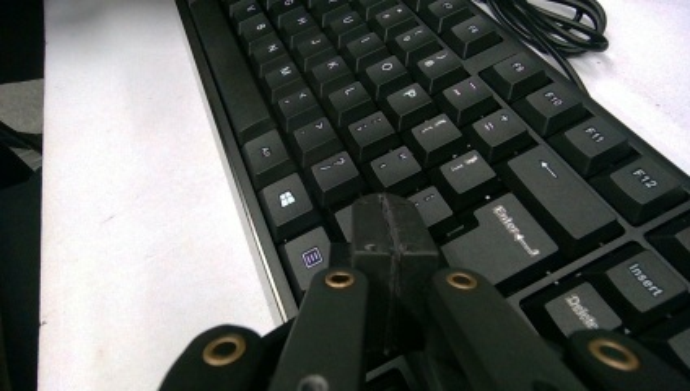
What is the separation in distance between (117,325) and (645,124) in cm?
21.6

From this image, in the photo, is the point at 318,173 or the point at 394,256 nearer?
the point at 394,256

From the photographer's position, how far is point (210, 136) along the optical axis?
0.565ft

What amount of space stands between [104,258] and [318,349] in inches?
5.35

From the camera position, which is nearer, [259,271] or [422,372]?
[422,372]

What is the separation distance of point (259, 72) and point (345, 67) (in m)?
0.041

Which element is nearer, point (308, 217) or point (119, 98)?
point (308, 217)

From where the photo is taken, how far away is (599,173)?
110mm

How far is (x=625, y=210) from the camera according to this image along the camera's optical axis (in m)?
0.103

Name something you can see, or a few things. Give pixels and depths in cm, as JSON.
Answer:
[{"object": "Enter key", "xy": [508, 237], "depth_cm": 10.3}]

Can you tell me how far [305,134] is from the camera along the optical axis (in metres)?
0.136

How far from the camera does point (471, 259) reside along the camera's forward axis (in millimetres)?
102

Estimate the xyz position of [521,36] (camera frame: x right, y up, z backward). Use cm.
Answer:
(8.5, 7.6, -16.8)

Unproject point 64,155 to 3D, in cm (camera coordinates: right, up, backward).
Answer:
(-14.5, 2.1, -18.2)

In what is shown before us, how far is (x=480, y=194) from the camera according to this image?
113 mm

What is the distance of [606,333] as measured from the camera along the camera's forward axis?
5.5 centimetres

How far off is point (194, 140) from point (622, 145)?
172mm

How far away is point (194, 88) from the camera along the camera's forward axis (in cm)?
19.1
